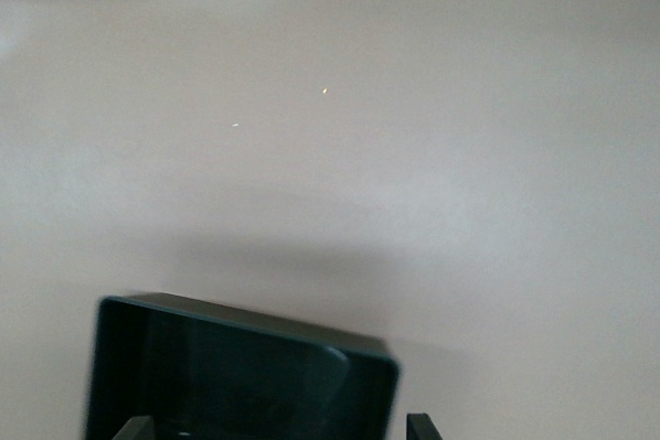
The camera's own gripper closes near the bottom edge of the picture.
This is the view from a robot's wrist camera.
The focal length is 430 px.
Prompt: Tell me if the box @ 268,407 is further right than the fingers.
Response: No.

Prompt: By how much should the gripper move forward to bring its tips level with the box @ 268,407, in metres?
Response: 0.338 metres or so.

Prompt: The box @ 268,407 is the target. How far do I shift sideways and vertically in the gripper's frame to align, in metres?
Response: It's 0.036 metres left and 0.151 metres down.

